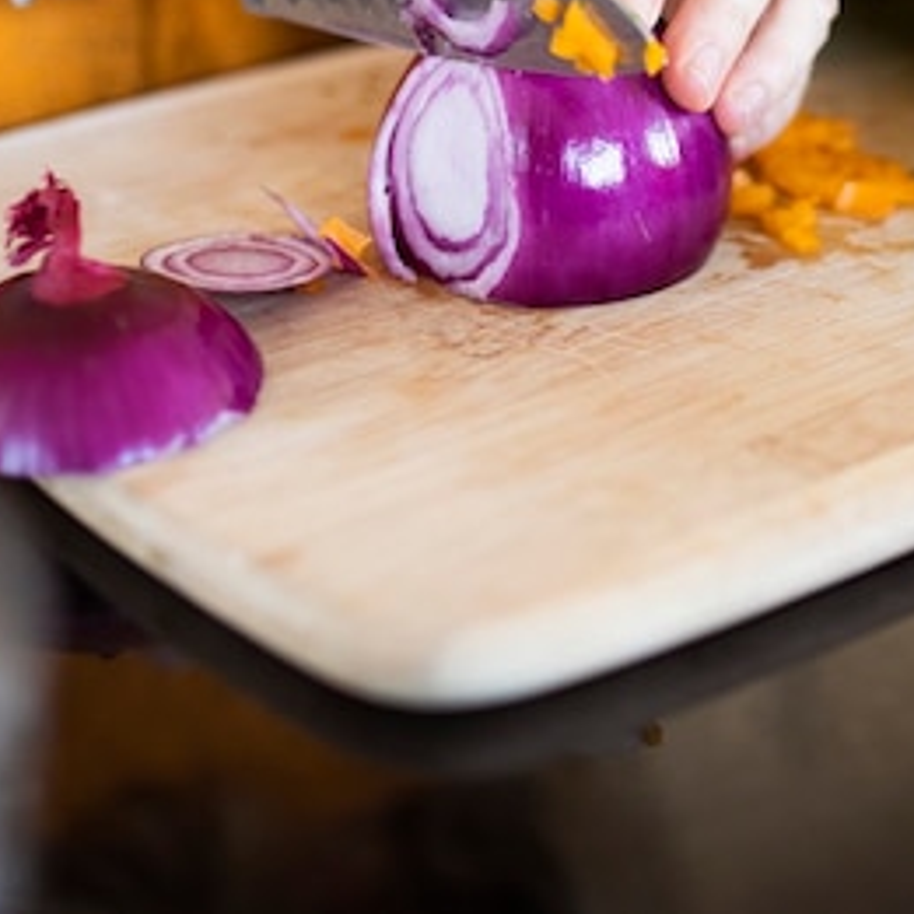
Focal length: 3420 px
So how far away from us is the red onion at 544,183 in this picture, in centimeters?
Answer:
81.3 centimeters
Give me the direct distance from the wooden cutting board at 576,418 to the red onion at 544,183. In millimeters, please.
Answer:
70 millimeters
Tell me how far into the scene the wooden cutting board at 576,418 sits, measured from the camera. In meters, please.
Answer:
0.768 meters
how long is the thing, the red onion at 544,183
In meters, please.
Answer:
0.085 meters
